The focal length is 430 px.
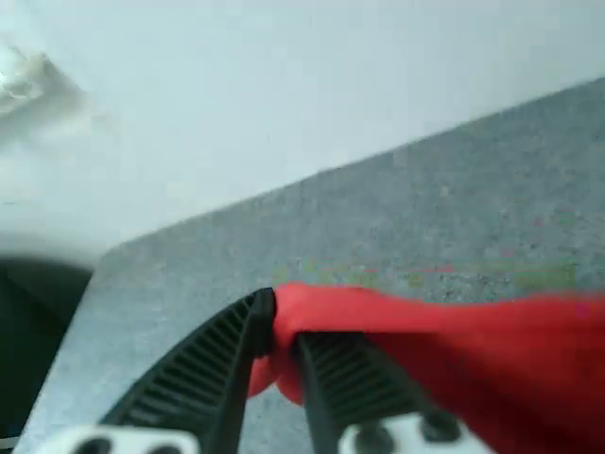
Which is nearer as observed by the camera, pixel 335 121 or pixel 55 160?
pixel 335 121

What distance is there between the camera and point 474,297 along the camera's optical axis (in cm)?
35.4

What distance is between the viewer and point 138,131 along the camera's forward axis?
52.4 centimetres

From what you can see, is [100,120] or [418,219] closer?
[418,219]

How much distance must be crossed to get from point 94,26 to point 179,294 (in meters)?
0.31

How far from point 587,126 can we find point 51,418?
64.6 cm

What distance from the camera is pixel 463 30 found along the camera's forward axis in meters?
0.43

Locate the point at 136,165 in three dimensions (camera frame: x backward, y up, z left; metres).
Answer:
(-0.559, 0.081, 0.215)

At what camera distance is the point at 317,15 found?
1.392 feet

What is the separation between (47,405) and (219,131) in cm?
37.8

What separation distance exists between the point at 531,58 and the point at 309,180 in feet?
0.92

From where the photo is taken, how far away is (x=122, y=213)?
617 mm

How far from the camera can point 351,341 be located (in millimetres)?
111

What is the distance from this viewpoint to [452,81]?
467 millimetres

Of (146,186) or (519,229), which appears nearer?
(519,229)

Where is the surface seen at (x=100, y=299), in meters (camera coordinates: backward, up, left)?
(-0.592, -0.099, 0.277)

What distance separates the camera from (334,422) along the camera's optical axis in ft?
0.27
